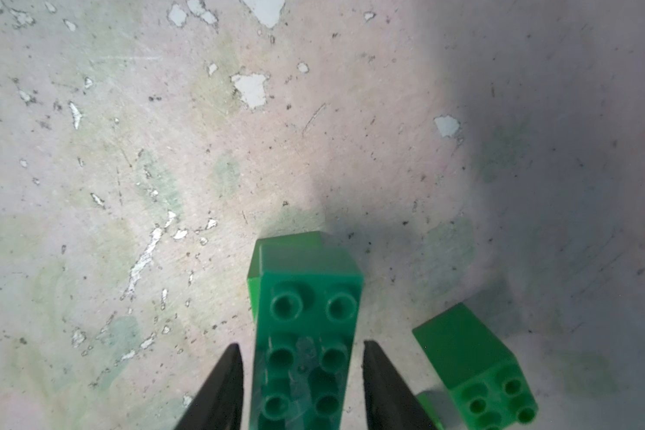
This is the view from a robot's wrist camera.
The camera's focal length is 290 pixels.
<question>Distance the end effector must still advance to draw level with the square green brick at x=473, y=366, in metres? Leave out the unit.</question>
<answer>0.021</answer>
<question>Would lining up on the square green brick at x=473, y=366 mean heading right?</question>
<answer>Yes.</answer>
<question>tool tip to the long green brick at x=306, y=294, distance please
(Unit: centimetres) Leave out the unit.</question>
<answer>2.9</answer>
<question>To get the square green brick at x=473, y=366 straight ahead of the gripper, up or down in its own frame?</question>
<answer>down</answer>
